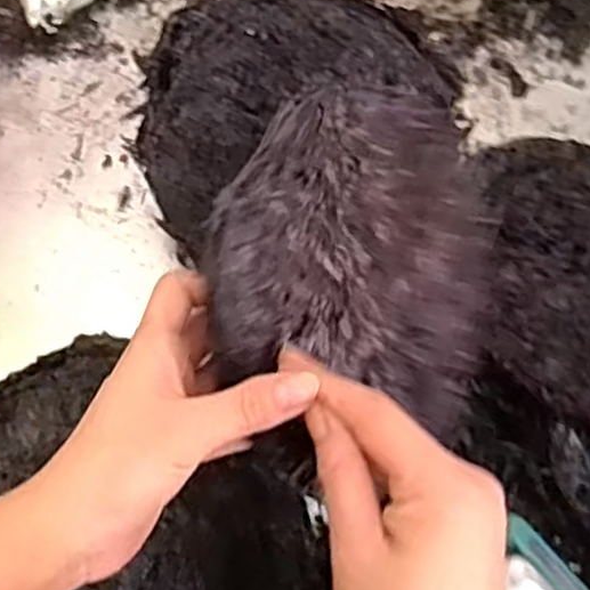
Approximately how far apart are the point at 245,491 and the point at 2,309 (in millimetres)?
245

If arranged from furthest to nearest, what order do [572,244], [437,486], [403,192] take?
1. [572,244]
2. [403,192]
3. [437,486]

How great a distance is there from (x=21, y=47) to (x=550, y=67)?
0.45m

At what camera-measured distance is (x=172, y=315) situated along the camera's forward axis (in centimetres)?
36.6

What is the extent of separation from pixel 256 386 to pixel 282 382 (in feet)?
0.03

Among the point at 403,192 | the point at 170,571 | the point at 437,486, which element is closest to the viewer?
the point at 437,486

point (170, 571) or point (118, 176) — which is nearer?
point (170, 571)

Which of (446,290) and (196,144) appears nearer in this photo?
(446,290)

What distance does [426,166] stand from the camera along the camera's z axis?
426mm

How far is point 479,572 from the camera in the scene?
30.5cm

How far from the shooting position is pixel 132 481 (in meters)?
0.32

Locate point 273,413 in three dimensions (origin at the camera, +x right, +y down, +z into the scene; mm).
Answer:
(-9, 45, 331)

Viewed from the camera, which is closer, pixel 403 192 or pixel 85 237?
pixel 403 192

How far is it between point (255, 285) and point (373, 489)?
95 millimetres

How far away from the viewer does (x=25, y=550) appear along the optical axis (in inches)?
12.01

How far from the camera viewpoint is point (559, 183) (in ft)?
2.05

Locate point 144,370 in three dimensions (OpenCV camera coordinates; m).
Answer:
(-0.062, 0.030, 0.340)

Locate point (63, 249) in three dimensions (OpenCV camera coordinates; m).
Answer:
(-0.184, -0.036, 0.642)

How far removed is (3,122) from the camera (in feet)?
2.16

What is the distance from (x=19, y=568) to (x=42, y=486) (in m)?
0.03

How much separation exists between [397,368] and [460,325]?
0.06m

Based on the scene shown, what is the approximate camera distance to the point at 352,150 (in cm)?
39.8

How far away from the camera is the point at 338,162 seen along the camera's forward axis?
0.39 meters
